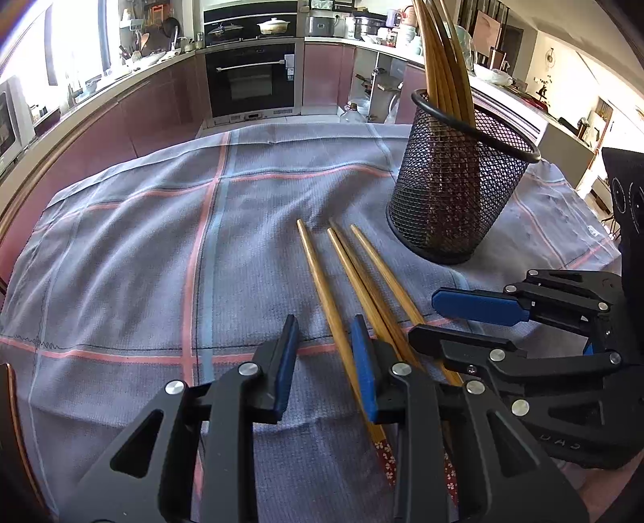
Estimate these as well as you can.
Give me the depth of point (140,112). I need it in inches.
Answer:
26.7in
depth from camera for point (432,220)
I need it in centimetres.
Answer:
14.3cm
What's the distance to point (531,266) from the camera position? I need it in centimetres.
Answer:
16.2cm
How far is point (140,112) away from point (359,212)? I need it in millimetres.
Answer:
1103mm
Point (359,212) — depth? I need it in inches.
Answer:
7.1in
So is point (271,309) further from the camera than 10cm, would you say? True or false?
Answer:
true
